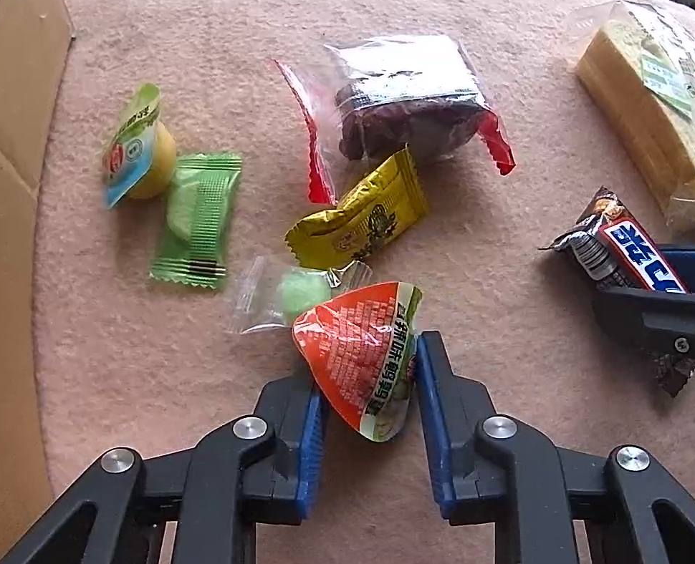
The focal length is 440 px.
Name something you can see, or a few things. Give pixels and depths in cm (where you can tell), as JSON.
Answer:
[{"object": "wrapped sponge cake", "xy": [669, 107], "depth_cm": 13.9}, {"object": "dark pastry pack", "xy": [403, 107], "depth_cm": 12.3}, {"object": "green wafer pack", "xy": [196, 213], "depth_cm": 13.3}, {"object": "yellow sachet", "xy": [361, 213], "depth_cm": 12.3}, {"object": "clear green candy", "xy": [289, 298]}, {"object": "yellow jelly cup", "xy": [140, 155], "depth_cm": 11.8}]

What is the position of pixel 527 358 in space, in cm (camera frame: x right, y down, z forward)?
(5.8, 2.6, 13.4)

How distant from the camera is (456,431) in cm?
8.0

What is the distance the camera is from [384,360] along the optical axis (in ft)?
0.339

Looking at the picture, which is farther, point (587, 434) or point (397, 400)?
point (587, 434)

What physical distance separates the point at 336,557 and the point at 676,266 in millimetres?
151

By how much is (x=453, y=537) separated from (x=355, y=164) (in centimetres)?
12.1

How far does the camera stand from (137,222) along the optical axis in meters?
0.135

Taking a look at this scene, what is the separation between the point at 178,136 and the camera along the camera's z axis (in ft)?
0.476

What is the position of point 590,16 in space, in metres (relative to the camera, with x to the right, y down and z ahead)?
(0.141, -0.151, 0.192)

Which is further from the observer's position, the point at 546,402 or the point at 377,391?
the point at 546,402

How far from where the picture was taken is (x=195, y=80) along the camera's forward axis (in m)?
0.153

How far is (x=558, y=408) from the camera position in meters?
0.129

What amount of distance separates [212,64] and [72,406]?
136 millimetres

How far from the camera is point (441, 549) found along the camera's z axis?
0.113 m

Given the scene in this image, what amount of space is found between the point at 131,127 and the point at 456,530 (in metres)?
0.159

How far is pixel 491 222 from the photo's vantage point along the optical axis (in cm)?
14.7

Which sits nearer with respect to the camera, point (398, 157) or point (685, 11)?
point (398, 157)
